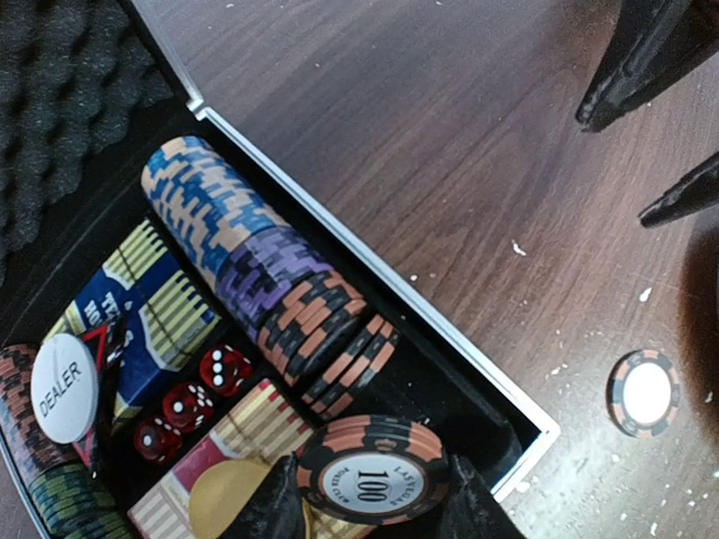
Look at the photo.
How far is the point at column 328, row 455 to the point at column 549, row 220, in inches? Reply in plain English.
The distance from the point at column 328, row 455 to the point at column 549, row 220 is 5.6 in.

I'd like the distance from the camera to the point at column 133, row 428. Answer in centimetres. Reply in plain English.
The estimated depth of the point at column 133, row 428 from the camera is 13.6 cm.

